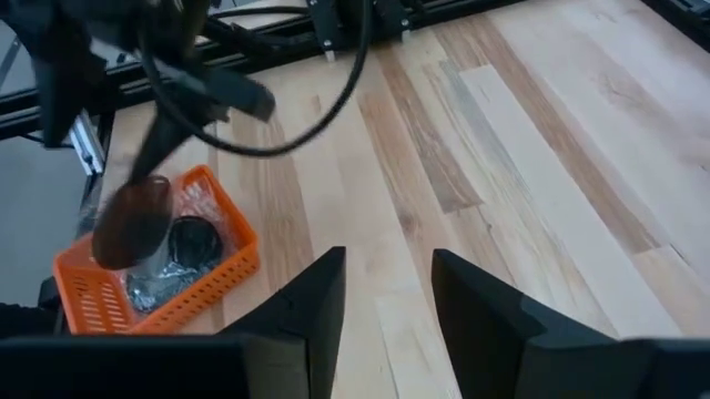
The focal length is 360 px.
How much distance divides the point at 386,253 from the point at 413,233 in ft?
0.107

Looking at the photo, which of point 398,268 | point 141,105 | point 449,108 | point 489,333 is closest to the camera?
point 489,333

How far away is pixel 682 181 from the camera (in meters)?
0.336

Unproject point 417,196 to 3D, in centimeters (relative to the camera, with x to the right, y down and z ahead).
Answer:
(6.4, -0.5, 36.6)

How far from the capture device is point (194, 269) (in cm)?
30.7

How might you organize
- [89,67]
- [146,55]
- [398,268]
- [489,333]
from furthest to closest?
[398,268] > [89,67] > [146,55] > [489,333]

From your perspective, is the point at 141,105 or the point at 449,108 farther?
the point at 141,105

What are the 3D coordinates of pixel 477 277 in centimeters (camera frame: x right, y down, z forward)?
(2.8, 1.8, 8.3)

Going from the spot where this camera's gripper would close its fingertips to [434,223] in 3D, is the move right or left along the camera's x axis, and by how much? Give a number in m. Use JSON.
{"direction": "right", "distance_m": 0.066}

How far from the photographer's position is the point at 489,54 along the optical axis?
46.3cm

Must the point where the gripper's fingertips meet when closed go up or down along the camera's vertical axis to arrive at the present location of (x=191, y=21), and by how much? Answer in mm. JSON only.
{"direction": "up", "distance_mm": 136}

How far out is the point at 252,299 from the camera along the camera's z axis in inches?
13.00

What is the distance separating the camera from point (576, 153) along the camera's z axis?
1.207 feet

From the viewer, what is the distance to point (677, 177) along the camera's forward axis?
339 millimetres

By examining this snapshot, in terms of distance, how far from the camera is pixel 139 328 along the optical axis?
269 millimetres

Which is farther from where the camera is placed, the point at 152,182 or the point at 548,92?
the point at 548,92

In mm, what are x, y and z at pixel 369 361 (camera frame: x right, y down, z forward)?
(12, 129, 290)

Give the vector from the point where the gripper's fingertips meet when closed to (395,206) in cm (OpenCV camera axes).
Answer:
(3.0, -1.4, 25.4)

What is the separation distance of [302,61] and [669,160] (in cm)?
44.3

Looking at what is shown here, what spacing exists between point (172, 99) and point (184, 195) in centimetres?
13.4

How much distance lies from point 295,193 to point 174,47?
7.49 inches

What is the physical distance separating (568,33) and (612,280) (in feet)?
1.102

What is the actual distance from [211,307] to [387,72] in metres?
0.349

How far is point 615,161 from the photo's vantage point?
357 millimetres

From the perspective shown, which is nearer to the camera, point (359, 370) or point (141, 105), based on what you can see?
point (359, 370)

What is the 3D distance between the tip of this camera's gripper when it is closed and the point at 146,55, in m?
0.212

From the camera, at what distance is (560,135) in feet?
1.255
